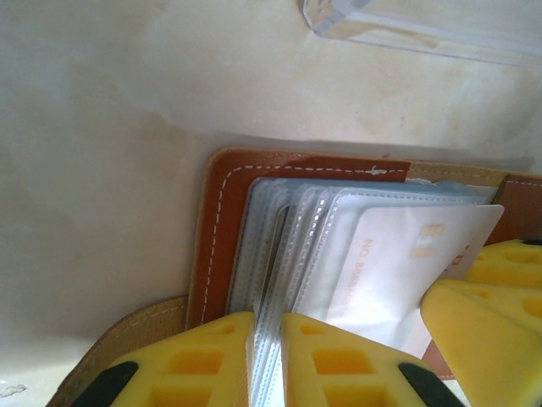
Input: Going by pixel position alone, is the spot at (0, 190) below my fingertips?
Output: no
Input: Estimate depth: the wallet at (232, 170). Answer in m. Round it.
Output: 0.07
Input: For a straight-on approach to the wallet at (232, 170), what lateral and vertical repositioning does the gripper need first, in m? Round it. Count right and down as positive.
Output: -0.01, -0.05
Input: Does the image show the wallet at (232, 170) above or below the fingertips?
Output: above
